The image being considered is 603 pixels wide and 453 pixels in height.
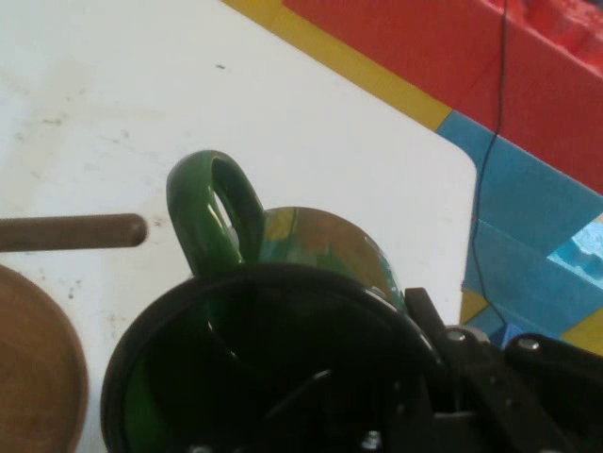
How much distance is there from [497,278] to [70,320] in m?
0.873

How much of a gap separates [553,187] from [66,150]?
735 mm

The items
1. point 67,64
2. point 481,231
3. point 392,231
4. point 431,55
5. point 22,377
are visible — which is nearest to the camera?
point 22,377

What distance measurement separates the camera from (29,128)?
0.374 metres

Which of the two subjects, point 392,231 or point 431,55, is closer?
point 392,231

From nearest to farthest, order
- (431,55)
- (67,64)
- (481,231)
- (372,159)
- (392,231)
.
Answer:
(67,64) < (392,231) < (372,159) < (431,55) < (481,231)

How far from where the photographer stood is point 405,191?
1.669 ft

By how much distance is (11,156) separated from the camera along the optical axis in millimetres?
355

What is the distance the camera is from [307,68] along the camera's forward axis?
1.838ft

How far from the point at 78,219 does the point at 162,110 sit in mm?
301

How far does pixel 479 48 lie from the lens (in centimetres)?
76.9

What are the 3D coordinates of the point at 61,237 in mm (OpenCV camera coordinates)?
(-62, 3, 149)

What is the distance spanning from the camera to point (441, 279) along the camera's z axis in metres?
0.458

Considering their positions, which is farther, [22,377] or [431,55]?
[431,55]

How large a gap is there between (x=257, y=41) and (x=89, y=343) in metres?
0.352

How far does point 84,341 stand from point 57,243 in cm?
17.0

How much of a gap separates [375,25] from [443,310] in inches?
18.91

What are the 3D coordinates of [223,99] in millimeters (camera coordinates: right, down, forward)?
(-65, -105, 476)

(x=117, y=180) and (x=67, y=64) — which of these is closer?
(x=117, y=180)

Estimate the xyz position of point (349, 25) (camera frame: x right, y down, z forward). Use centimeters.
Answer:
(6.4, -27.5, 78.8)

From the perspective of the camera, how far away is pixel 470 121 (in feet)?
2.759

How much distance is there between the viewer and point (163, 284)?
0.345m

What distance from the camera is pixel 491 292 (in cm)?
106.3
